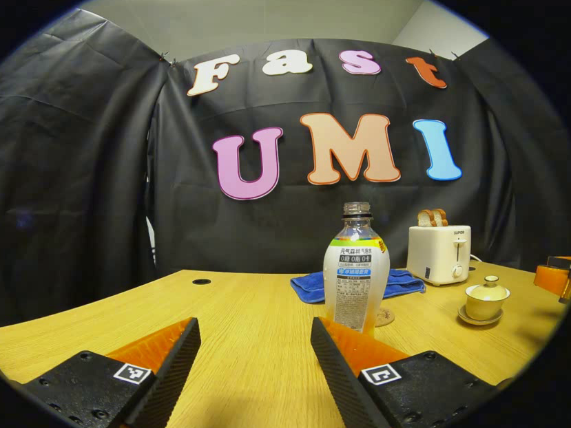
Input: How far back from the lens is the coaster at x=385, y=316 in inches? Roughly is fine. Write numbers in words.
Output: twelve inches
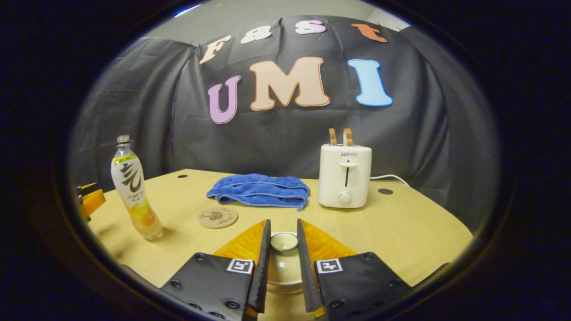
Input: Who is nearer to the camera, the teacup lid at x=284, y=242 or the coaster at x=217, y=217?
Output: the teacup lid
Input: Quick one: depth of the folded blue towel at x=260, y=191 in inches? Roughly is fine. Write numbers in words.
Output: fifteen inches
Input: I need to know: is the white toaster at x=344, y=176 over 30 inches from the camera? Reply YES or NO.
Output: NO
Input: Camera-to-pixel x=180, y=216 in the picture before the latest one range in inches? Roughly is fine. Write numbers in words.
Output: twenty-nine inches
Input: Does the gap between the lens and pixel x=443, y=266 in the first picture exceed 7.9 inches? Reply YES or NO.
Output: YES
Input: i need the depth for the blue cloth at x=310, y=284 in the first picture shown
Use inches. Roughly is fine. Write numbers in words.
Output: twenty inches
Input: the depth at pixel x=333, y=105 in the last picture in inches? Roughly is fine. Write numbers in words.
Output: twenty-two inches
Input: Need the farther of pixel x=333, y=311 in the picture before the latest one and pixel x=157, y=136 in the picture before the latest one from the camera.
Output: pixel x=157, y=136 in the picture before the latest one
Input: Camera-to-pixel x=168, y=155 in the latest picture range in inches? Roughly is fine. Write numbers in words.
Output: thirty-one inches
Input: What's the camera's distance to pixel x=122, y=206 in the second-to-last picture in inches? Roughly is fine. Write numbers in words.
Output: twenty-four inches
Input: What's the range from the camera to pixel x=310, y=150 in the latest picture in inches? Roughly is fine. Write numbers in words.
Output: twenty-five inches
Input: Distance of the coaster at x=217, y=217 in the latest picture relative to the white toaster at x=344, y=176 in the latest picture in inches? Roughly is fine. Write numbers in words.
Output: twelve inches
